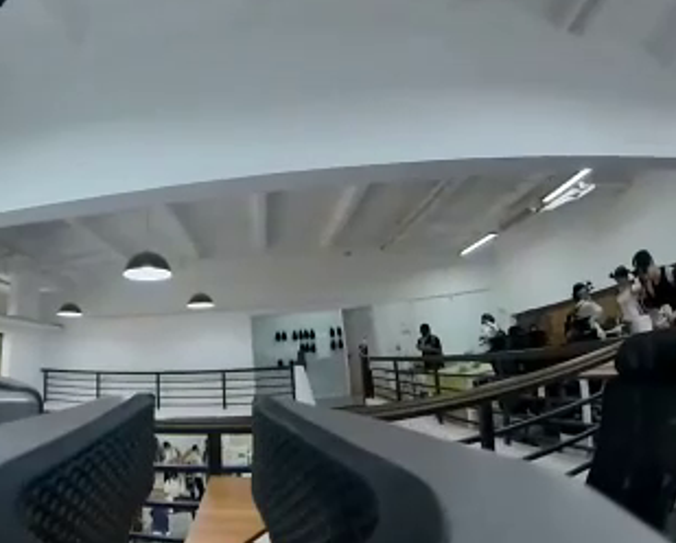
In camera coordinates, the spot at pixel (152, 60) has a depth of 1.68 m.
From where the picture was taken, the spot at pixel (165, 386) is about 5.69 m away.
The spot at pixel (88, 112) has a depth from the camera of 1.50 m.
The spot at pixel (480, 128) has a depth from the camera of 1.87 m.
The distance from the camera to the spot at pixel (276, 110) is 1.69 m.
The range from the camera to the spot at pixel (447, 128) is 1.83 m.
